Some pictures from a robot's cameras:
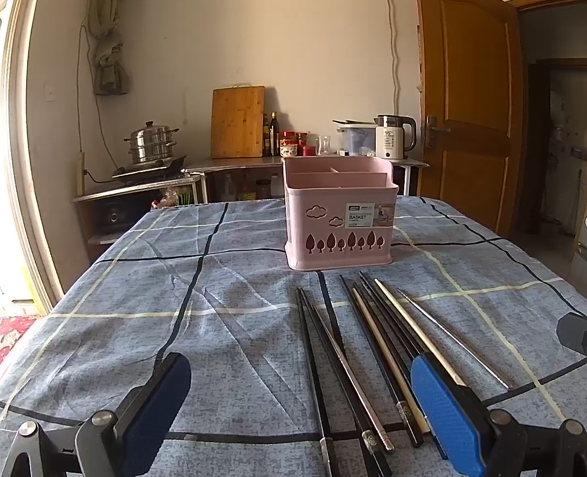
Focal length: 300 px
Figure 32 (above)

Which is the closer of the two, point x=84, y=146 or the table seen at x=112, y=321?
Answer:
The table seen at x=112, y=321.
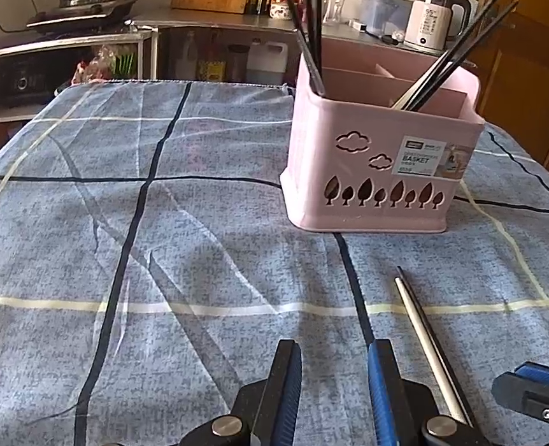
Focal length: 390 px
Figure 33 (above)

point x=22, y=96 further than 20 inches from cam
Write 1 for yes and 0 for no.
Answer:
1
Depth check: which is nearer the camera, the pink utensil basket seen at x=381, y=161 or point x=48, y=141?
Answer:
The pink utensil basket seen at x=381, y=161.
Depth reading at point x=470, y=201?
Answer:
About 15.2 inches.
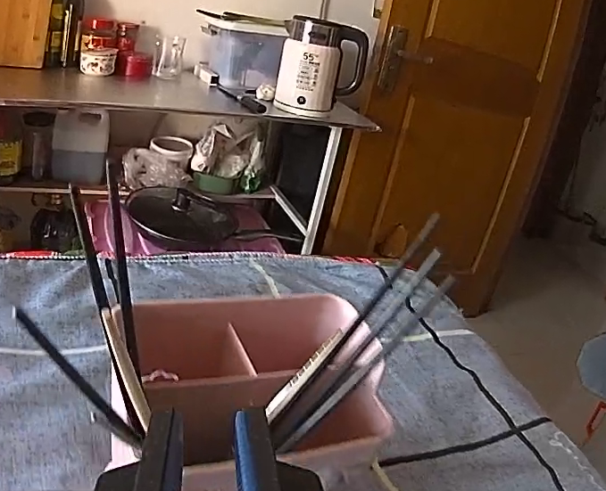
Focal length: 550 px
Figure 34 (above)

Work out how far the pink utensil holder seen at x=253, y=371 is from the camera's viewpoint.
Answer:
About 11.6 inches.
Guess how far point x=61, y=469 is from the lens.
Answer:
About 12.8 inches.
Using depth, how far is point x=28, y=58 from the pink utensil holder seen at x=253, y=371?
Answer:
About 53.6 inches.
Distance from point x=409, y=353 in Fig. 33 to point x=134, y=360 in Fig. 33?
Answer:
About 6.5 inches.
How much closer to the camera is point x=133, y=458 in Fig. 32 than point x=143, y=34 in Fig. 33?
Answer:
40.9 inches.
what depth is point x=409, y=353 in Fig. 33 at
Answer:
About 8.7 inches.
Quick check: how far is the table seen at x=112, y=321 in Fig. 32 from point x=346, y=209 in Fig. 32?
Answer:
About 12.5 inches.
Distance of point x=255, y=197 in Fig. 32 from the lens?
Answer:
About 67.4 inches.
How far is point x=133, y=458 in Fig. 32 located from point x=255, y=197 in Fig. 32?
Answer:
About 66.7 inches.
